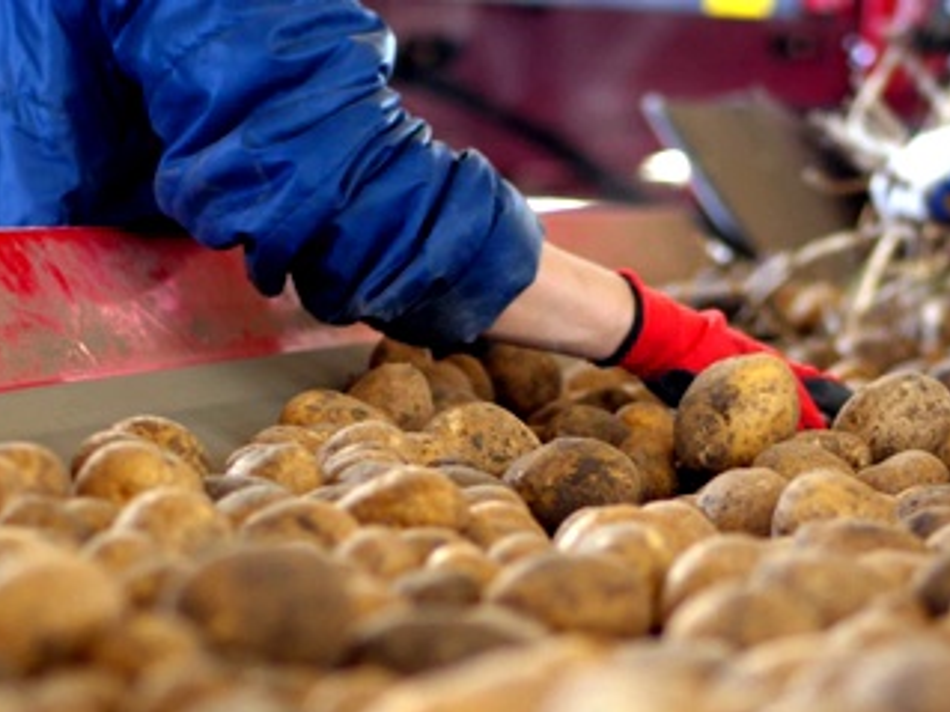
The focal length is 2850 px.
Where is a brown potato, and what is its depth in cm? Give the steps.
Position in the image: (269, 603)
Edge pixels: (171, 591), (349, 618)
Size in the image = √((349 - 171)² + (618 - 591)²) = 180 px
Actual size ≈ 7.7 cm
Depth = focal length × actual size / size in the image = 2850 × 7.7 / 180 = 121.9 cm
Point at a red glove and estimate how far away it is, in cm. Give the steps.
Position in the image: (701, 347)
Edge pixels: (632, 326), (847, 400)
Size in the image = √((847 - 632)² + (400 - 326)²) = 227 px
Actual size ≈ 15.3 cm
Depth = focal length × actual size / size in the image = 2850 × 15.3 / 227 = 192.1 cm
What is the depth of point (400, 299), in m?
1.746
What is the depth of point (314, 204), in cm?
170.1
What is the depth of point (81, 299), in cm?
171.5
